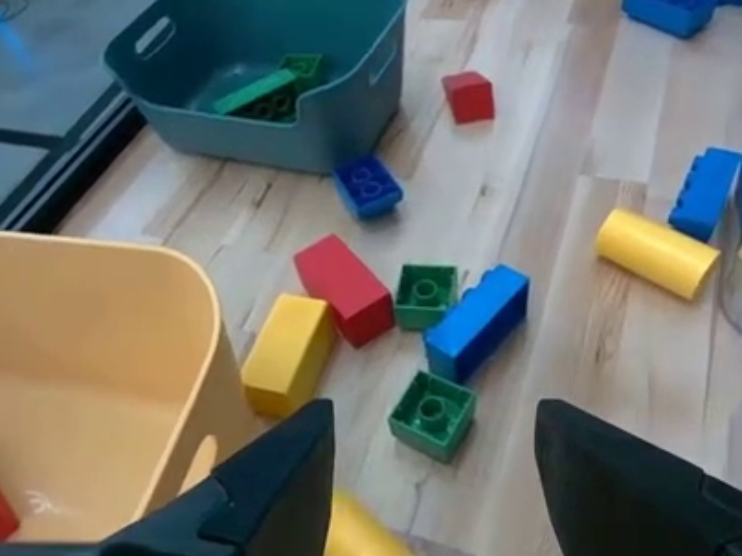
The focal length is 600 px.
Prompt: Hooking the yellow bin at column 35, row 344 and towing it rightward across the picture would take it which way, toward the centre or away from the centre?
Response: toward the centre

Prompt: If the camera pans steadily, which direction, left or right, makes the yellow bin at column 35, row 344 drop out of view soonest?
Response: right

Prompt: If the small yellow block at column 289, row 355 were nudged slightly to the left in the image, would the gap between it and the blue brick at column 465, row 340 in the photo shrink?
Response: no

Prompt: If a robot that mixes up left and right were told to grab the one on the right in this view, which of the blue brick at column 465, row 340 or the small yellow block at column 289, row 355 would it grab?
Response: the small yellow block

